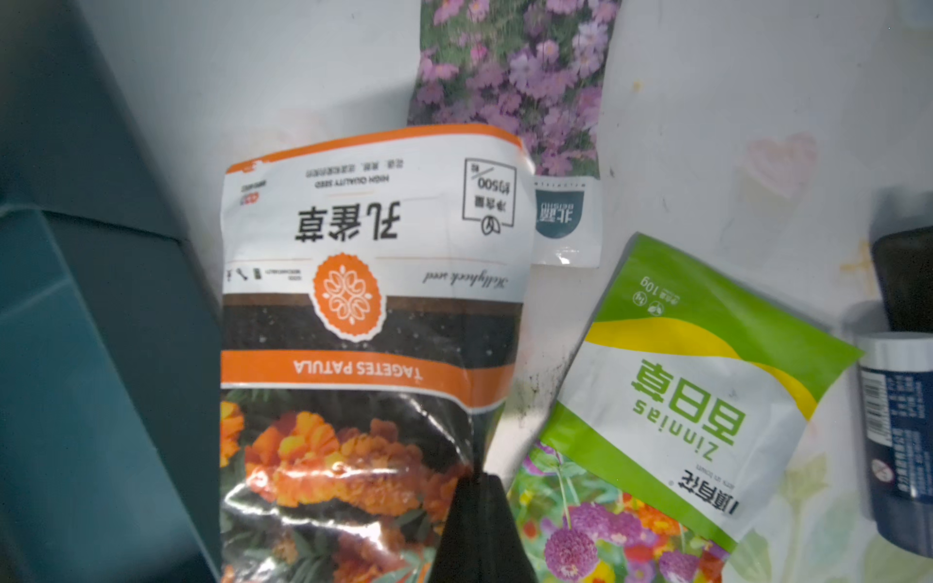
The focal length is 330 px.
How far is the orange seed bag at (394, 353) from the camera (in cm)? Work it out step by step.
Actual size ≈ 8.5 cm
Opposite edges: (222, 352), (515, 355)
Size in the image = √((515 − 222)² + (355 − 352)²) = 293 px
Depth = focal length × actual size ÷ size in the image = 330 × 8.5 ÷ 293 = 9.6 cm
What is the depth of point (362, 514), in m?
0.089
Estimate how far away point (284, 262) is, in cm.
9.3
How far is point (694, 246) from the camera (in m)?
0.180
